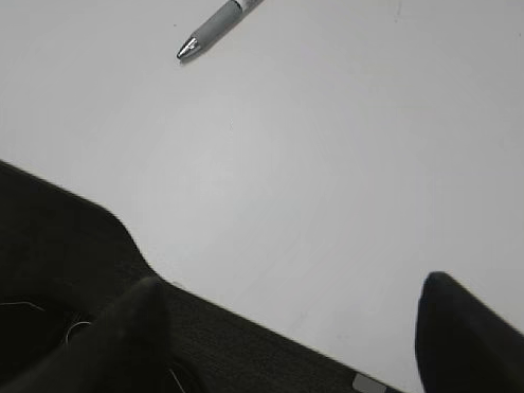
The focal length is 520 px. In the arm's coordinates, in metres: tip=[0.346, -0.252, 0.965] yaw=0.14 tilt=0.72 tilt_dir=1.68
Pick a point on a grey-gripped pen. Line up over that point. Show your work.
Grey-gripped pen: at (222, 19)
Going straight down, the gripper lands at: (283, 344)
Error right in the image: about -0.041 m
Error up in the image: about 0.205 m
Image right, in the arm's axes = (cos(yaw), sin(yaw)) = (cos(0.14), sin(0.14)) = (0.990, 0.140)
Image up, in the arm's axes = (-sin(yaw), cos(yaw)) = (-0.140, 0.990)
Move = error right * image right + error up * image up = -0.041 * (0.990, 0.140) + 0.205 * (-0.140, 0.990) = (-0.069, 0.197) m
New position = tip + move = (0.346, -0.252) + (-0.069, 0.197) = (0.277, -0.055) m
Distance to move = sqrt((-0.069)^2 + 0.197^2) = 0.209 m
Lined up to begin with (within 0.02 m)? 0.209 >= 0.02, so no
